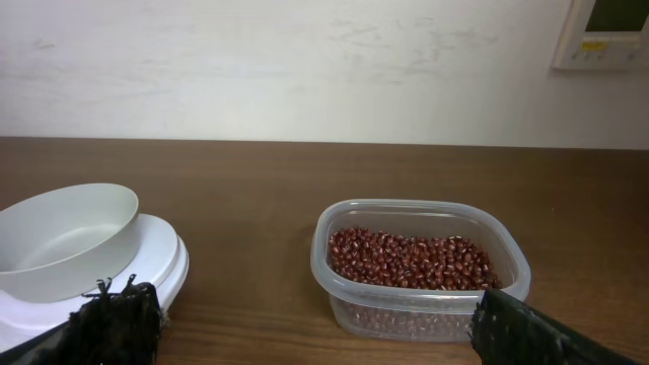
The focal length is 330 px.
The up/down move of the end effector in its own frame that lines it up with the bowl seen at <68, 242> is 0.112 meters down.
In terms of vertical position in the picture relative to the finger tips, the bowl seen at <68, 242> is further up.
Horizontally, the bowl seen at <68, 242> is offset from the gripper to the left.
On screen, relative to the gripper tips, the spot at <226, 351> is lower.
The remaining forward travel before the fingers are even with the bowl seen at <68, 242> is 0.188 meters.
